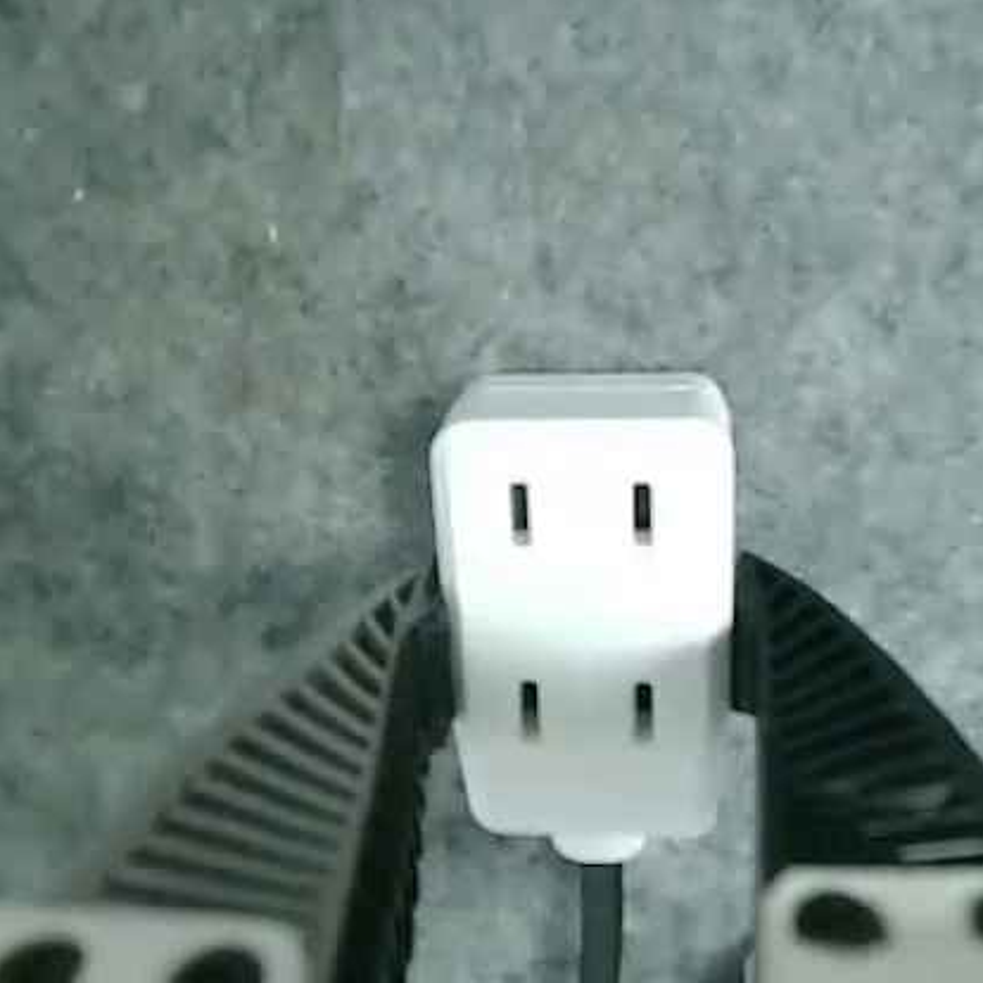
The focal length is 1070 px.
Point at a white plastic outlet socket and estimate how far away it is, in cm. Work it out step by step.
Pixel: (585, 485)
Edge pixels: (452, 618), (732, 618)
Size in the image = 732 - 452 = 280 px
Physical size ~ 2.9 cm
Distance = focal length * physical size / size in the image = 1070 * 2.9 / 280 = 11.1 cm
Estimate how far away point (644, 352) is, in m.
0.12
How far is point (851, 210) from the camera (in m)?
0.12
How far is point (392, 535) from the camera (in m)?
0.13
